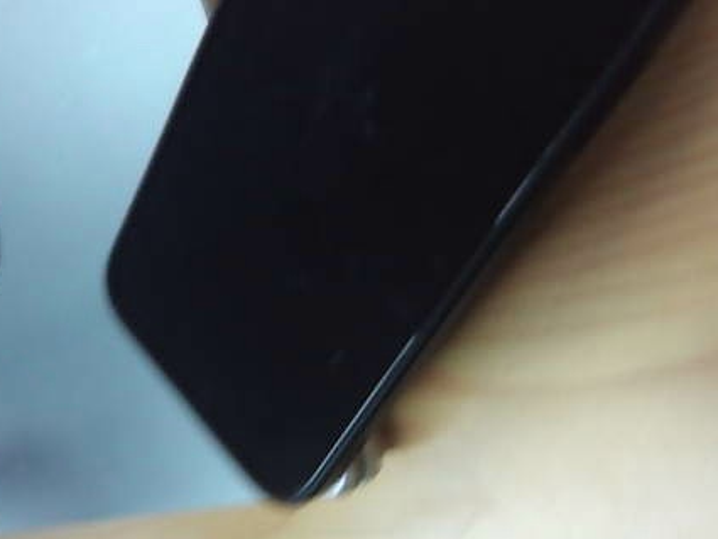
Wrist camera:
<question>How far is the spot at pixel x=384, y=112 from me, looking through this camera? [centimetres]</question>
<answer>14.2 cm</answer>
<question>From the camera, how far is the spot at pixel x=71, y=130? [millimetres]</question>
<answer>228 mm</answer>
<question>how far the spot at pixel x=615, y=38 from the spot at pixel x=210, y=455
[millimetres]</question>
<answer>143 mm</answer>
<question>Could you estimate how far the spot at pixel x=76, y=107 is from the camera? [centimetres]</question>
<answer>22.4 cm</answer>
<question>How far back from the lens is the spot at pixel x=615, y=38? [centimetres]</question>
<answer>12.3 cm</answer>
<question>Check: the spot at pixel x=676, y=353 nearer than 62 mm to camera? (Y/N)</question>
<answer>N</answer>
